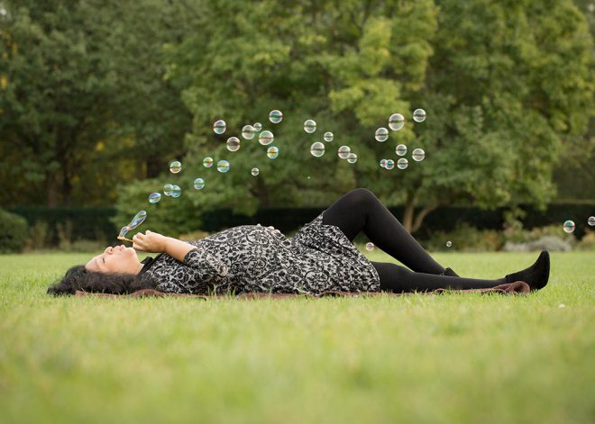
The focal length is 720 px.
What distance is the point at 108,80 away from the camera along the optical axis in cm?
2142

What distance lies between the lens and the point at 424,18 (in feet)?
60.2

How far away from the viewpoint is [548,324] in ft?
10.8

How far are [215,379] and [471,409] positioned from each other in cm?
75

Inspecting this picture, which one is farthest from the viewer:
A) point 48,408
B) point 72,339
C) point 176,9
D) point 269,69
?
point 176,9

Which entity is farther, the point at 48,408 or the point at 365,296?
the point at 365,296

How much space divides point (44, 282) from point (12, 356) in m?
4.12

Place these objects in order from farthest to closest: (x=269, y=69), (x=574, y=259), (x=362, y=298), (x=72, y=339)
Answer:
(x=269, y=69)
(x=574, y=259)
(x=362, y=298)
(x=72, y=339)

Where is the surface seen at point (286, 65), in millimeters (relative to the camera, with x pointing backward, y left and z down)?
(-19172, 299, -3902)

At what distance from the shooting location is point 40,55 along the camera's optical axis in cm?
2130

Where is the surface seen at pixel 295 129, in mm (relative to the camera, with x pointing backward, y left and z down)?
(-18578, 58, -2134)

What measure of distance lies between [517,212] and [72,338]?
1946 centimetres

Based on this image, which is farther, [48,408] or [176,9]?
[176,9]

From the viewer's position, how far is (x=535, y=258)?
13.6m

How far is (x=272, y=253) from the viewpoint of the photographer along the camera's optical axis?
4766 mm

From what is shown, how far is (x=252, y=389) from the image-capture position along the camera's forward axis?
2.06 meters

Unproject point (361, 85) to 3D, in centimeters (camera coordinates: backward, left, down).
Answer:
(-1725, -152, -304)

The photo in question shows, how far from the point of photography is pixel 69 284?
4840 mm

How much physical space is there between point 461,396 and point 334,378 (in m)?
0.40

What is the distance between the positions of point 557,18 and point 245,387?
20.1 m

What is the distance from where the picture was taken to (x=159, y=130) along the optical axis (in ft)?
72.9

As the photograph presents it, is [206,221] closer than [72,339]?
No

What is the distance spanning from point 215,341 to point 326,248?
86.4 inches
